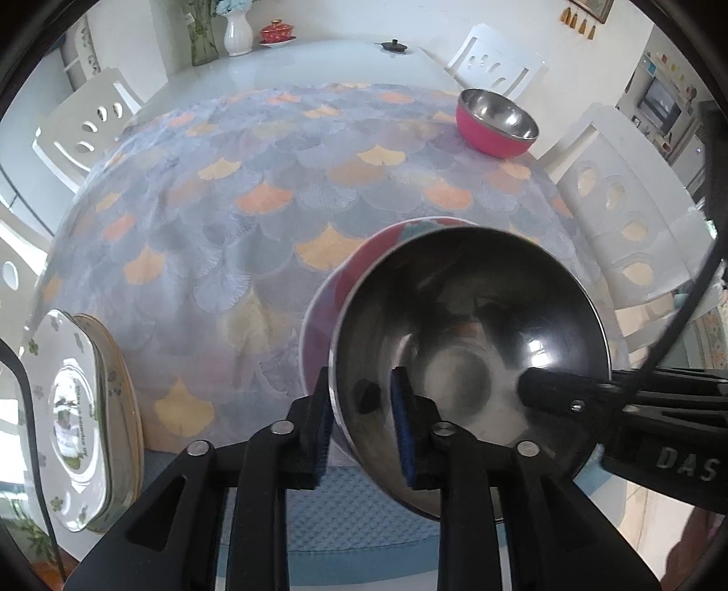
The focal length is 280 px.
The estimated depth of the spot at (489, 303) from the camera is 13.5 centimetres.
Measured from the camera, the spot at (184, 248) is 22.5 centimetres away.
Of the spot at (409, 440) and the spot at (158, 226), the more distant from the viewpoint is the spot at (158, 226).
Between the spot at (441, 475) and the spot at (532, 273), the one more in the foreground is the spot at (441, 475).
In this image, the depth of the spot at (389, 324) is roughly 12.6 centimetres.
